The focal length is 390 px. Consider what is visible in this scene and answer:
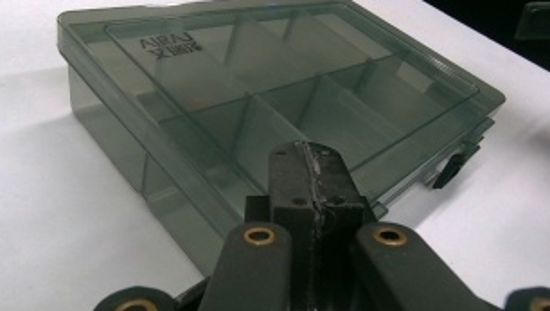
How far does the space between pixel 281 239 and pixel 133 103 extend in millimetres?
82

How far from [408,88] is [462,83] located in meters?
0.048

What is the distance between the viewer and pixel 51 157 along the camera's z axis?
0.156 m

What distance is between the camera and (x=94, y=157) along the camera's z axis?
16.3cm

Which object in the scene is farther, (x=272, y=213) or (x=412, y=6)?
(x=412, y=6)

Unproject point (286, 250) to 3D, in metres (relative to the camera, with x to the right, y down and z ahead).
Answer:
(0.002, 0.017, 0.070)

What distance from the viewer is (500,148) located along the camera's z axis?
0.293 metres

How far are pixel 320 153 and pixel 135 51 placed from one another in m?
0.104

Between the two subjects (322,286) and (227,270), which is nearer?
(227,270)

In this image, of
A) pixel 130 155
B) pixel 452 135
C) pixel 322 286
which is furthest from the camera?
pixel 452 135

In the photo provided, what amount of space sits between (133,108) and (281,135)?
56 mm

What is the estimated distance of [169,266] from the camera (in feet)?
0.451

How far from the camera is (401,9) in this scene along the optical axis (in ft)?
1.563

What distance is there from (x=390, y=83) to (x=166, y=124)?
0.133 metres

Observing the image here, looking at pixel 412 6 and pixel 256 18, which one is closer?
pixel 256 18

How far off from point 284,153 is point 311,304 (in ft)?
0.138

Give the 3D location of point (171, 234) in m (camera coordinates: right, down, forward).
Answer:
(-0.040, 0.030, 0.146)

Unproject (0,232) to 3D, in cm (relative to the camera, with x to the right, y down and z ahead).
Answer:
(-9.3, 2.6, 12.6)

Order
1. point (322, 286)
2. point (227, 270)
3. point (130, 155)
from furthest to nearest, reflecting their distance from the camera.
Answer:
1. point (130, 155)
2. point (322, 286)
3. point (227, 270)

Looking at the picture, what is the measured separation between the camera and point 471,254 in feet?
0.645

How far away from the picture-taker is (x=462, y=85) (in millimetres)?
239

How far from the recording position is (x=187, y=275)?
13.7cm

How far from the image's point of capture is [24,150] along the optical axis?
6.08 inches
